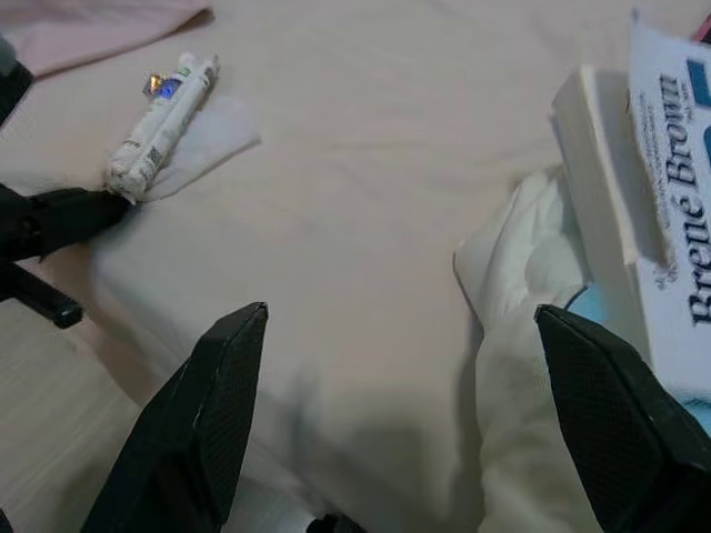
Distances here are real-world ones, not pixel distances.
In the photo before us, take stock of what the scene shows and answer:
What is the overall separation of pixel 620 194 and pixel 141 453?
0.551 feet

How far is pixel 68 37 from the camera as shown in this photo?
355 millimetres

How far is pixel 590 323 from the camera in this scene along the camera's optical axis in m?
0.097

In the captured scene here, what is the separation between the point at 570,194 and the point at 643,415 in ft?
0.455

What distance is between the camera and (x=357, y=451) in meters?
0.217

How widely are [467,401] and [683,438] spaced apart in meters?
0.161

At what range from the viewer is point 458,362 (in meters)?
0.232

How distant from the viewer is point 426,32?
14.90 inches

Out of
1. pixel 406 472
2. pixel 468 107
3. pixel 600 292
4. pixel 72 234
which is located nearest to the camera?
pixel 600 292

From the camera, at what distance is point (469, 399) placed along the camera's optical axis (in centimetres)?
22.2

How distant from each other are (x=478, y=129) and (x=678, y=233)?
18.9 cm

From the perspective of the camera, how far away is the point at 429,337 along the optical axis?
0.240m

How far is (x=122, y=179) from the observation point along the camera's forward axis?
286 millimetres

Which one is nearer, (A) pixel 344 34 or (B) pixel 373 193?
(B) pixel 373 193

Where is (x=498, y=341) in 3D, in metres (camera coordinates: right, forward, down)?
(0.056, 0.181, 0.032)

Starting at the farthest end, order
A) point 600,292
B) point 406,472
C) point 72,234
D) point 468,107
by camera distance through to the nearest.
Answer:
1. point 468,107
2. point 72,234
3. point 406,472
4. point 600,292

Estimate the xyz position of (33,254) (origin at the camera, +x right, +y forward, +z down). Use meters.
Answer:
(-0.168, 0.236, -0.004)

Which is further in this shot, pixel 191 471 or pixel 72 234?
pixel 72 234

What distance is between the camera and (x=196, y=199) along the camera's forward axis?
289 mm

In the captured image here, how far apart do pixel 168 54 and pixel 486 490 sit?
37.2cm

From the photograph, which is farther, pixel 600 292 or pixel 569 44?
pixel 569 44

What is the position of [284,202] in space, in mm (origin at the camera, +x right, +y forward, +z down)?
(-45, 287, -37)

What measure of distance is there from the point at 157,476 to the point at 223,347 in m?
0.025
